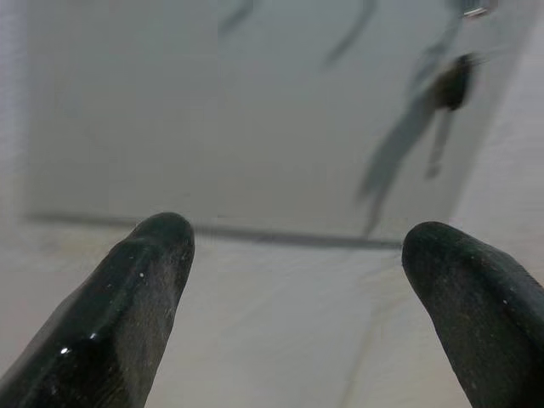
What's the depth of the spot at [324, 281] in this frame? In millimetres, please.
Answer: 273 millimetres
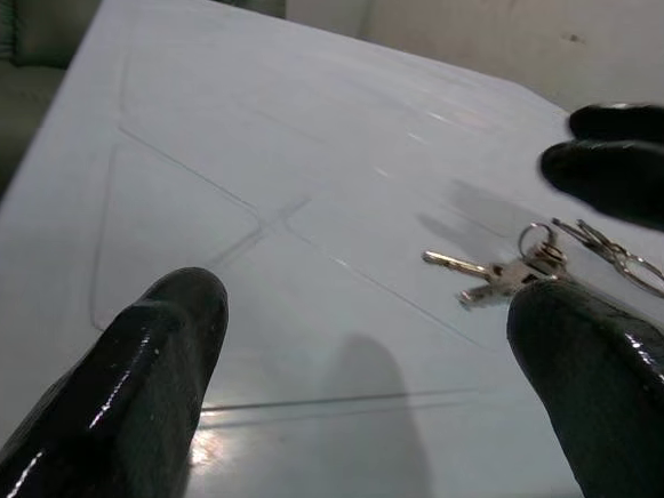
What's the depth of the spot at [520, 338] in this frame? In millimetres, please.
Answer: 98 millimetres
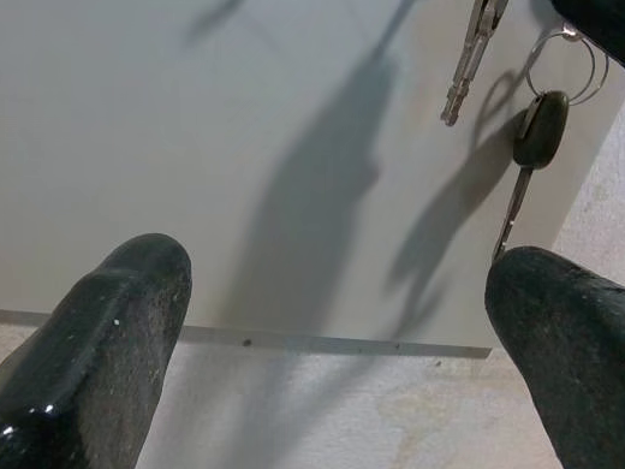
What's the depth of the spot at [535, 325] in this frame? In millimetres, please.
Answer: 86 millimetres
